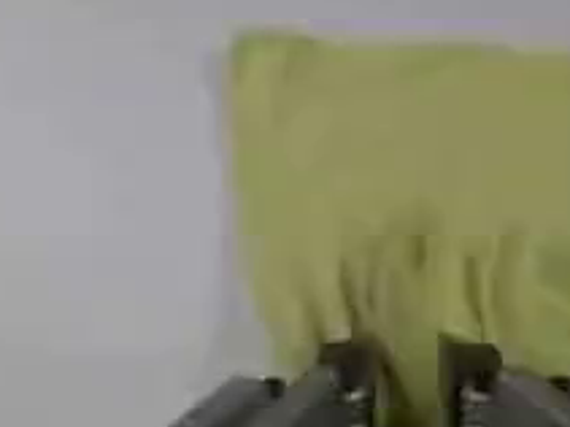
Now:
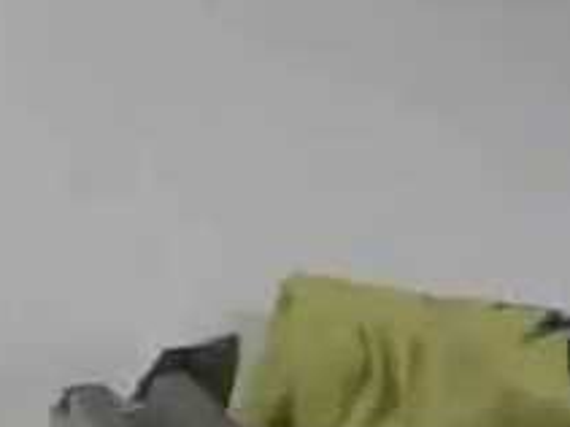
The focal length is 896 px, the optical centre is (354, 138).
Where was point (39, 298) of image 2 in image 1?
[167, 187]
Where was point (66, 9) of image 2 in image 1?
out of view
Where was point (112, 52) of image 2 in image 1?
out of view
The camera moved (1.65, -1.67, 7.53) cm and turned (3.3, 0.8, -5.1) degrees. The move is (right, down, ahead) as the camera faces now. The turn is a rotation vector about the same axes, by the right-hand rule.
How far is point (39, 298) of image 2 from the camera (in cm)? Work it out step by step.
Match in image 1: (167, 187)
Lens distortion: small
Without the rotation = (167, 187) rotated by (-3.3, -0.8, 5.1) degrees = (147, 222)
Parallax in x = 147 − 39 = 108 px
Pixels from centre = 147 − 354 = -207 px
Depth = (focal length × move right − pixels from centre × move ahead) / parallax = (896 × 1.65 − (-207) × 7.53) / 108 = (1478.4 − (-1558.71)) / 108 = 3037.11 / 108 = 28.1 cm
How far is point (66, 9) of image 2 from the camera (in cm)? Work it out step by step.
Match in image 1: out of view, so can't triangulate
Estimated depth ≈ 46.1 cm
